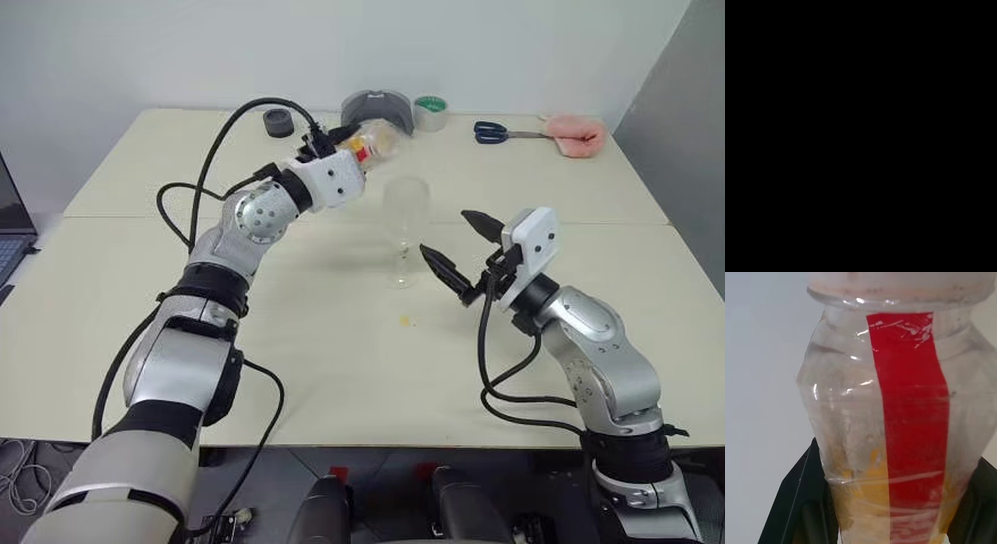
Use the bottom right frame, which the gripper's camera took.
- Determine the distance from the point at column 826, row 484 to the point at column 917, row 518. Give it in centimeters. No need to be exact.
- Estimated: 3 cm.
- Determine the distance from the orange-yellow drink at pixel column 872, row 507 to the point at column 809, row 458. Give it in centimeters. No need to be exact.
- Estimated: 2 cm.
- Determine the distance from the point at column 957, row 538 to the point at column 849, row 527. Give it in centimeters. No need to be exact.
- Estimated: 3 cm.
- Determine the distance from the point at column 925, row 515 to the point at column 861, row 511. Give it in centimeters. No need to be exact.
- Estimated: 2 cm.
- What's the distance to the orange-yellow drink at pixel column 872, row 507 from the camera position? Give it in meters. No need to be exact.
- Close to 0.06 m.
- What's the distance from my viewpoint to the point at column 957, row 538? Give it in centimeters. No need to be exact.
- The camera is 7 cm from the point at column 957, row 538.
